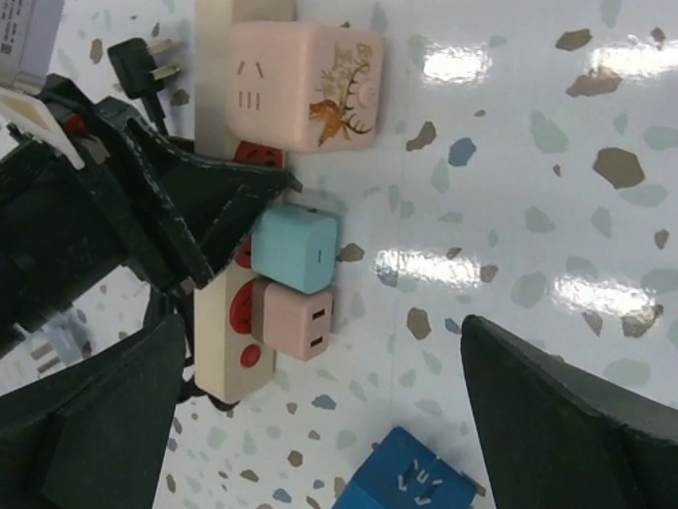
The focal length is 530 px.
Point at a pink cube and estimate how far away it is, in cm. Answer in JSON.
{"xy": [303, 85], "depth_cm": 23.1}
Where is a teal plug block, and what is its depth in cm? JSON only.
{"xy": [293, 235], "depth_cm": 29.1}
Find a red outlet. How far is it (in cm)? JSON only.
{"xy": [242, 303], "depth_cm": 32.4}
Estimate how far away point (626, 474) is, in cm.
6.7
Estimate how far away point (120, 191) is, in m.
0.222
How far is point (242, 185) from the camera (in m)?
0.283
